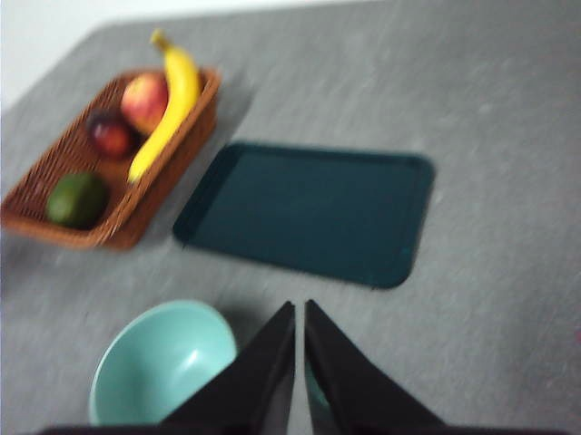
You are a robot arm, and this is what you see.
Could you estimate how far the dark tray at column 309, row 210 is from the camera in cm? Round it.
~44 centimetres
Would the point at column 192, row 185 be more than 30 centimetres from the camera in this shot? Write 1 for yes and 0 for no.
1
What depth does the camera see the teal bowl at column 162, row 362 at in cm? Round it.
~36 centimetres
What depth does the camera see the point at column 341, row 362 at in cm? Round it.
~9 centimetres
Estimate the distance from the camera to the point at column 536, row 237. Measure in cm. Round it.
~35 centimetres
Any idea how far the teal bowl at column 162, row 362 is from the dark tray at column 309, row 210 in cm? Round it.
~20 centimetres
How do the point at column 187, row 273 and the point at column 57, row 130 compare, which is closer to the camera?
the point at column 187, row 273
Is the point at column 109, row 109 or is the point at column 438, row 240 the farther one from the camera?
the point at column 109, row 109
